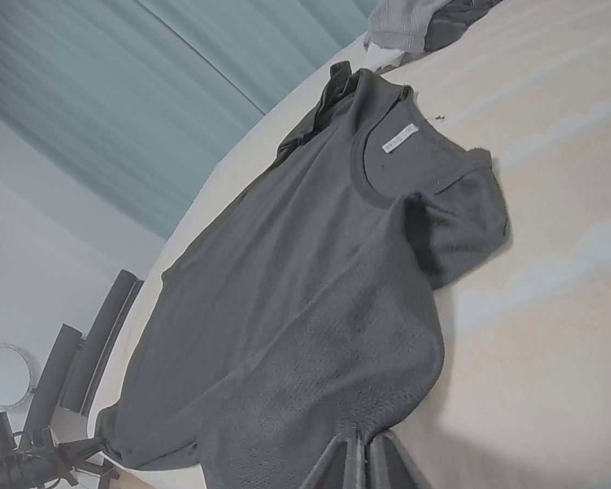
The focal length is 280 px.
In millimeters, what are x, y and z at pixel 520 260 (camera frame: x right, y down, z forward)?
(83, 4, 91)

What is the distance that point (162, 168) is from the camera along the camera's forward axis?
85.14 inches

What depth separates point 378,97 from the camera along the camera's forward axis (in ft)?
0.965

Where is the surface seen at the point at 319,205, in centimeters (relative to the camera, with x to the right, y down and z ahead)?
(1.1, -3.3, 24.2)

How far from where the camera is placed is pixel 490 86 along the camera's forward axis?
0.177 metres

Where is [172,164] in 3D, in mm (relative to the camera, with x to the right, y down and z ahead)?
(-1022, -624, 2117)

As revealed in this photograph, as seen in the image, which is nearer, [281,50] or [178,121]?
[281,50]

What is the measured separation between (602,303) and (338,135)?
0.875 feet

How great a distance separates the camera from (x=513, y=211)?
0.105 m

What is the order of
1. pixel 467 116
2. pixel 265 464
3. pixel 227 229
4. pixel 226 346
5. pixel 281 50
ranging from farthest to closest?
1. pixel 281 50
2. pixel 227 229
3. pixel 226 346
4. pixel 467 116
5. pixel 265 464

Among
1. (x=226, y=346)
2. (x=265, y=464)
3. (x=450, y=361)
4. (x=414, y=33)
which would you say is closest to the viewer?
(x=450, y=361)

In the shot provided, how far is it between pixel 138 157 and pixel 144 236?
0.762m

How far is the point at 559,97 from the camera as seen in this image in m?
0.120

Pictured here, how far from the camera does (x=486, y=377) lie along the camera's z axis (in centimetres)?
7.6

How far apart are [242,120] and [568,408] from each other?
1.982 metres

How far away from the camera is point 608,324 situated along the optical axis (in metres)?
0.053

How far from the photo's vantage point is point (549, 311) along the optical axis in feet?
0.234

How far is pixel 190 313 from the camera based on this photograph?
33.5 centimetres

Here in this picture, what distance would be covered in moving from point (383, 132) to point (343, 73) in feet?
0.558

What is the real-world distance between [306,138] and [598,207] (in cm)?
35.5

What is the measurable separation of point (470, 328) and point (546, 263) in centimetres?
3.9

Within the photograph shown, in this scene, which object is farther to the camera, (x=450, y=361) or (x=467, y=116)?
(x=467, y=116)

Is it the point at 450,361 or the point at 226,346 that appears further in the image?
the point at 226,346
